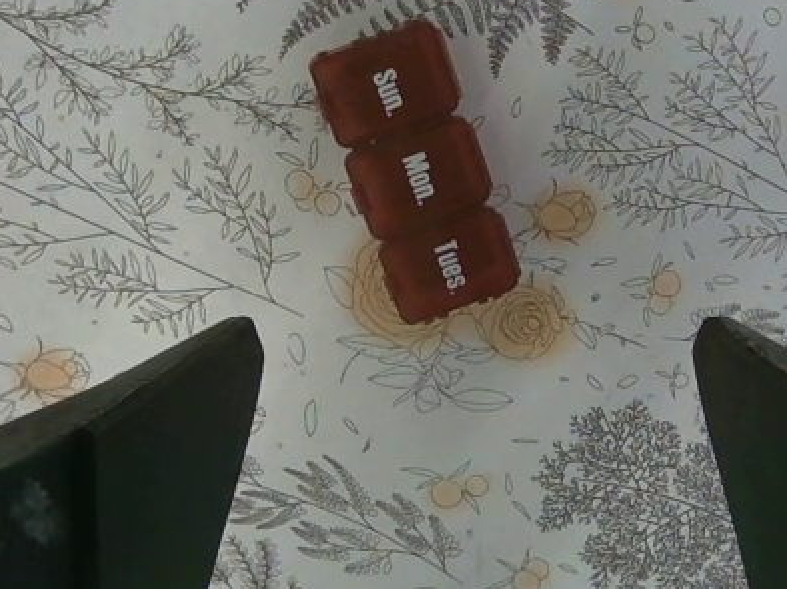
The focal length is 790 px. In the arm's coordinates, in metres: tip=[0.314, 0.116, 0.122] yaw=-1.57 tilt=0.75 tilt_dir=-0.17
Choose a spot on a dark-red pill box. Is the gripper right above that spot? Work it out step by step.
Dark-red pill box: at (416, 174)
Spot straight below the gripper: (431, 264)
Offset right in the image ≈ -0.004 m
Offset up in the image ≈ 0.027 m
Image right, in the arm's axes = (cos(yaw), sin(yaw)) = (cos(-1.57), sin(-1.57)) = (0.001, -1.000)
Image up, in the arm's axes = (-sin(yaw), cos(yaw)) = (1.000, 0.001)
Move = offset right · image right + offset up · image up = -0.004 · (0.001, -1.000) + 0.027 · (1.000, 0.001) = (0.027, 0.004) m
New position = tip + move = (0.314, 0.116) + (0.027, 0.004) = (0.341, 0.120) m
Length of the move = √(0.027² + 0.004²) = 0.027 m
Lined up (within 0.02 m)? 0.027 ≥ 0.02, so no
